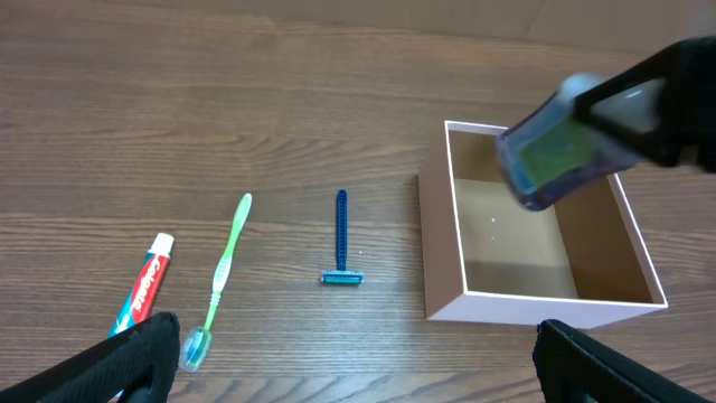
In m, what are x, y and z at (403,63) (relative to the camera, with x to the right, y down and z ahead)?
(0.069, -0.221, 0.575)

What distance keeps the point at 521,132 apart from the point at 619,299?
0.687 feet

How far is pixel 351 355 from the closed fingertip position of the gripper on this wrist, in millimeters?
282

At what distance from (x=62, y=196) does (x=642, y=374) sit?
1.630ft

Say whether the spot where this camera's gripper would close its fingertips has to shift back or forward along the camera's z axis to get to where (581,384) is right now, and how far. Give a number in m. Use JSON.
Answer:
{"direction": "back", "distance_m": 0.019}

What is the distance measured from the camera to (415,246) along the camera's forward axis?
0.42m

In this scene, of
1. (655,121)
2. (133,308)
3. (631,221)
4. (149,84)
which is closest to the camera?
(655,121)

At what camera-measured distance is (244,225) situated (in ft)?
1.32

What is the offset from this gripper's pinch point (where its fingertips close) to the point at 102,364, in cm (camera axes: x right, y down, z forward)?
(-4.8, -0.3, -2.7)

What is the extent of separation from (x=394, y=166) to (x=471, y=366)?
0.814ft

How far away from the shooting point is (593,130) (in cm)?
24.2

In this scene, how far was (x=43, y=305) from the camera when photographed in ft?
1.10

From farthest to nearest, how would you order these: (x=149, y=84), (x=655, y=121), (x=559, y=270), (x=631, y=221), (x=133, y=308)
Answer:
(x=149, y=84)
(x=559, y=270)
(x=631, y=221)
(x=133, y=308)
(x=655, y=121)

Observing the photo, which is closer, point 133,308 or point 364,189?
point 133,308

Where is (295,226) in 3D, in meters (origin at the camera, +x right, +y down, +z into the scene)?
(-0.072, 0.027, 0.411)

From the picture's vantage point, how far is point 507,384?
35.9cm

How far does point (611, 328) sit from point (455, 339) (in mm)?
185

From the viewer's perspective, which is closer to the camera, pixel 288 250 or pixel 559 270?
pixel 288 250

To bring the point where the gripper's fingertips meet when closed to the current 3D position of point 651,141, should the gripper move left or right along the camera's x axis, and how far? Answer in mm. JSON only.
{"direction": "right", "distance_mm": 166}

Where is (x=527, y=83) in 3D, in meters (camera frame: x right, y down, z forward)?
(0.276, -0.196, 0.593)

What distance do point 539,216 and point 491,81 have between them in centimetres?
24.6

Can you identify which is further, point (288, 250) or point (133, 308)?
point (288, 250)

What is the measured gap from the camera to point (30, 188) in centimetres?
38.9

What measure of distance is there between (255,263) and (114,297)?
0.442ft

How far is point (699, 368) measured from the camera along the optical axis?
396 millimetres

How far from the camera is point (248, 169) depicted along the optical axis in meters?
0.44

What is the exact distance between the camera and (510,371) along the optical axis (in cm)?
36.7
